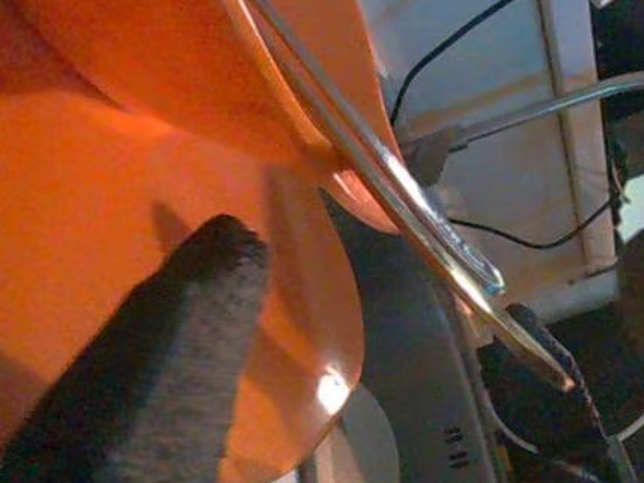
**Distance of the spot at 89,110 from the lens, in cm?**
approximately 14.0 centimetres

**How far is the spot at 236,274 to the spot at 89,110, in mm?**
approximately 75 millimetres

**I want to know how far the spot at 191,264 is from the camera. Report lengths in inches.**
approximately 3.3 inches

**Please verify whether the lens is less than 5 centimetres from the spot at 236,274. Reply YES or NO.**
NO

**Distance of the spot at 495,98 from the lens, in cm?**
approximately 59.6 centimetres

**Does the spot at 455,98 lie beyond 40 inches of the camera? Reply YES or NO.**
NO

